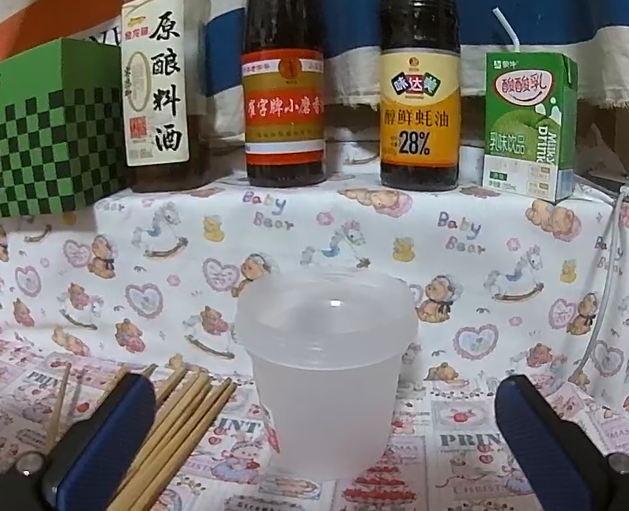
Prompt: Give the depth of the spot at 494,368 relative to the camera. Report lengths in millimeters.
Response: Depth: 291 mm.

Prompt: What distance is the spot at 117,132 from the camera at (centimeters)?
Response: Close to 30.6 cm.

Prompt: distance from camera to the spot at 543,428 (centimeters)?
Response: 7.4 cm.

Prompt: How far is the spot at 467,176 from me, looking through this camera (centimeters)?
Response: 31.1 cm or so.

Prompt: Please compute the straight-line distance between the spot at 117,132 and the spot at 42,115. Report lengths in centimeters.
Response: Around 7.8 cm, point to point.

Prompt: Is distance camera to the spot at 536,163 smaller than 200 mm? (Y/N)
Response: N

